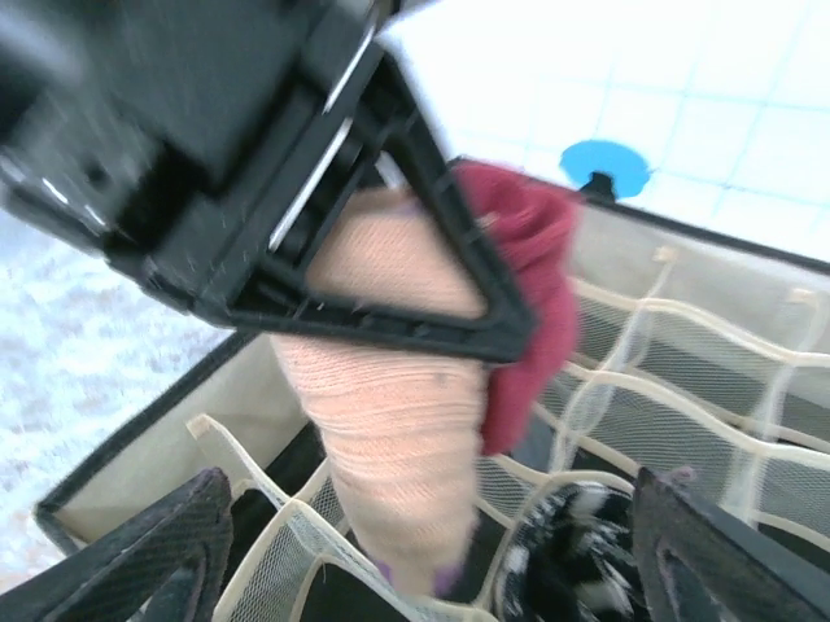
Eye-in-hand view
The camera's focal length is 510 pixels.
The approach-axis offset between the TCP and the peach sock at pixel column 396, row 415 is 2.5 centimeters.
